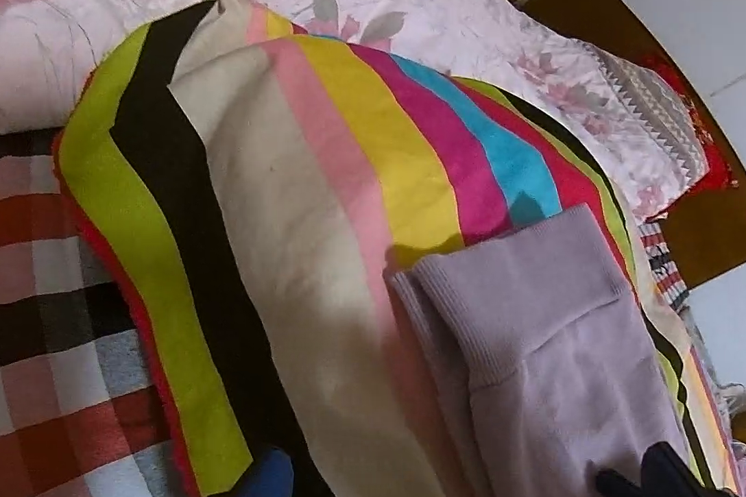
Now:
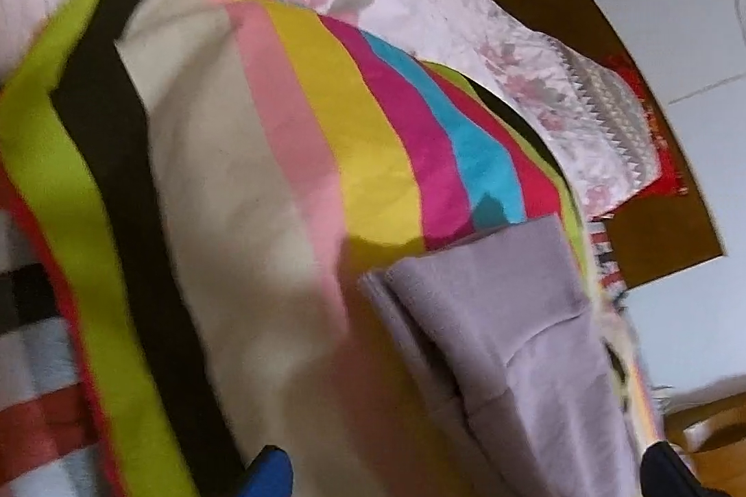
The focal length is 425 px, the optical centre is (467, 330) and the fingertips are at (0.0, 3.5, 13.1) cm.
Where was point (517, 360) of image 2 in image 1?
[554, 344]
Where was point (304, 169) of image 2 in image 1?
[347, 183]
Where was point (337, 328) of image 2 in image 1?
[384, 322]
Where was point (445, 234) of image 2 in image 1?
[482, 232]
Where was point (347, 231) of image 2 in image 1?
[389, 235]
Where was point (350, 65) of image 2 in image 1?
[382, 86]
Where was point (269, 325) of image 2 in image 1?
[322, 323]
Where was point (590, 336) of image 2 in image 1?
[631, 320]
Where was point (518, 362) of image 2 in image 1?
[557, 347]
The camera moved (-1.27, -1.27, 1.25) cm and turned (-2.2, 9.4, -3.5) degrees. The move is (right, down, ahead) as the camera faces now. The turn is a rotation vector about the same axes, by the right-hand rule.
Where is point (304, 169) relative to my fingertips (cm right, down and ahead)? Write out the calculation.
In image 1: (347, 183)
Lens distortion: too large to triangulate
Estimated depth ≈ 15.3 cm
Right of the camera ≈ -6.6 cm
Down from the camera ≈ -6.5 cm
From the fingertips = (right, down, depth) - fingertips = (-6.6, -6.5, 15.3) - (0.0, 3.5, 13.1) = (-6.6, -10.0, 2.2) cm
Is that point where the fingertips would close? no
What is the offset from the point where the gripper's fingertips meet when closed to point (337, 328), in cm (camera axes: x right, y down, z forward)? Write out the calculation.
In image 1: (384, 322)
Lens distortion: small
Corrected for the turn = (384, 322) rotated by (2.2, -9.4, 3.5) degrees = (310, 297)
Disparity in y = 297 - 328 = -31 px
Pixels from centre = 297 - 330 = -33 px
Depth = (focal length · move down - pixels from centre · move ahead) / disparity = (425 · (-1.27) - (-33) · 1.25) / (-31) = (-539.75 - (-41.25)) / (-31) = -498.5 / (-31) = 16.1 cm
Right of the camera ≈ -5.1 cm
Down from the camera ≈ -0.1 cm
From the fingertips = (right, down, depth) - fingertips = (-5.1, -0.1, 16.1) - (0.0, 3.5, 13.1) = (-5.1, -3.6, 3.0) cm
Is that point where the fingertips would close? no
